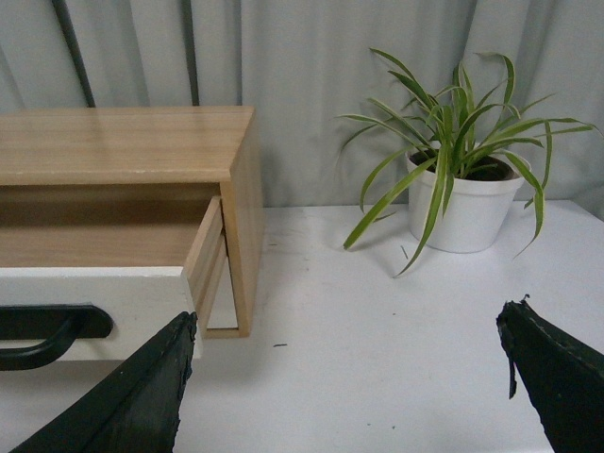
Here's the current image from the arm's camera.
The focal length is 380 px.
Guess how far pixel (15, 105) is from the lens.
Roughly 58.7 centimetres.

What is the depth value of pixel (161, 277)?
Looks like 22.3 centimetres.

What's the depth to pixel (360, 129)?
About 62.2 centimetres from the camera.

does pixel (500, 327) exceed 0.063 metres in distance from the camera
yes

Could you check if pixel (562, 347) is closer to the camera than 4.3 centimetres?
no

